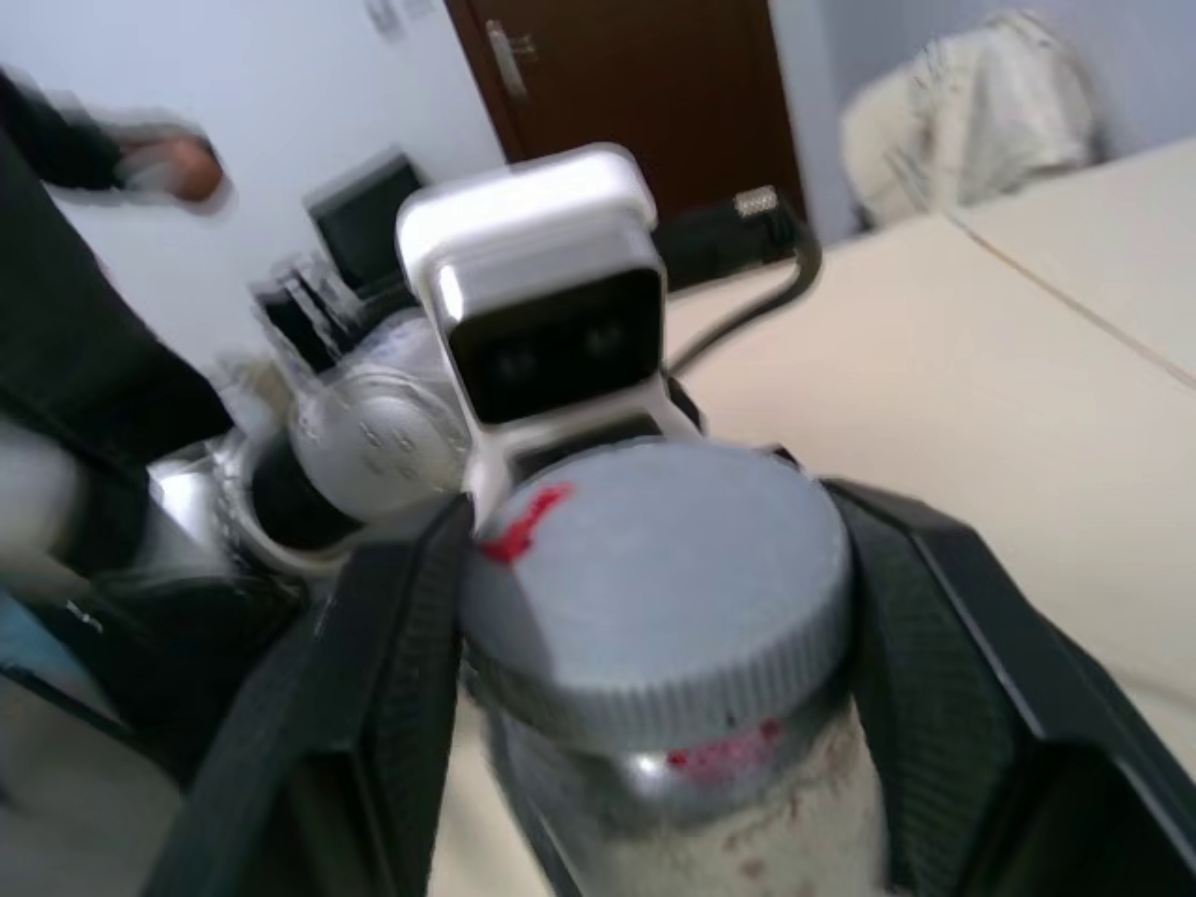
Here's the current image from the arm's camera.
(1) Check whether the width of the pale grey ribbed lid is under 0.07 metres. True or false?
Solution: True
